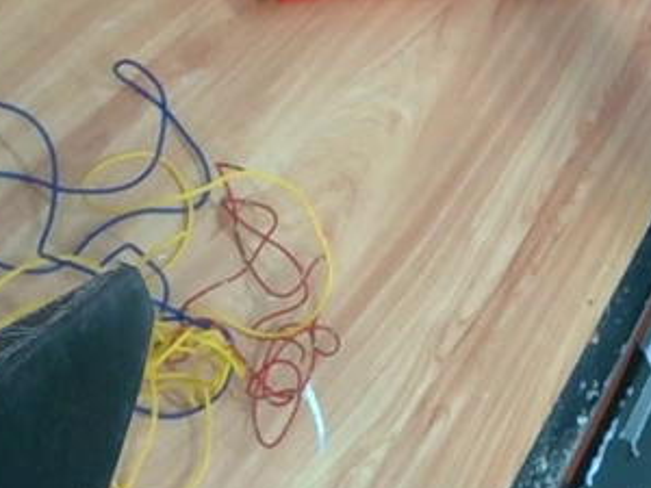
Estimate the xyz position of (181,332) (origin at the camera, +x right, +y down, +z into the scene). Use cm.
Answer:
(-5.2, 3.2, 35.8)

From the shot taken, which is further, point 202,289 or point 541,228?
point 541,228

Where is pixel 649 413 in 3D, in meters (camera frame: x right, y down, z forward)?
(0.189, 0.098, 0.536)

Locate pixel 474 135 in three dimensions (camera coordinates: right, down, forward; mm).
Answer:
(83, -60, 511)

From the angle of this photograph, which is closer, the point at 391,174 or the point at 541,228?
the point at 391,174

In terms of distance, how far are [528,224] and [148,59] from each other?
0.743 ft

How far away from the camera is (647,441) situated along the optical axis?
1.738 ft

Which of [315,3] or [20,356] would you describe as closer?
[20,356]

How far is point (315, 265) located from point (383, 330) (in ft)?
0.154

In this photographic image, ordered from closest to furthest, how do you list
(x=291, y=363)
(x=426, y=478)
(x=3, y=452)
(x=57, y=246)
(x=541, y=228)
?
(x=3, y=452), (x=57, y=246), (x=291, y=363), (x=426, y=478), (x=541, y=228)

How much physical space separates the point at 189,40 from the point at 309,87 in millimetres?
63

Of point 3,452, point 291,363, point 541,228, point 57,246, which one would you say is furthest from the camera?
point 541,228

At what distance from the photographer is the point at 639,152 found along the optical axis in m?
0.580

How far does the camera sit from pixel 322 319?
17.38 inches

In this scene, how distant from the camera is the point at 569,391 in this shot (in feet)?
1.679

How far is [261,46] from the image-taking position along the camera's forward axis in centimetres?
45.1

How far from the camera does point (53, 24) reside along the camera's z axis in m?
0.401

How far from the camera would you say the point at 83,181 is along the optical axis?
1.299ft

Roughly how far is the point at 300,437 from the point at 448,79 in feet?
0.684

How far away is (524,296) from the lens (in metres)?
0.508

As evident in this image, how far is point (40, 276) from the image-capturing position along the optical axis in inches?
15.01

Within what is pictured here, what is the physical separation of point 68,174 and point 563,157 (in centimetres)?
28.7

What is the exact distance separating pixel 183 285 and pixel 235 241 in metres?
0.032
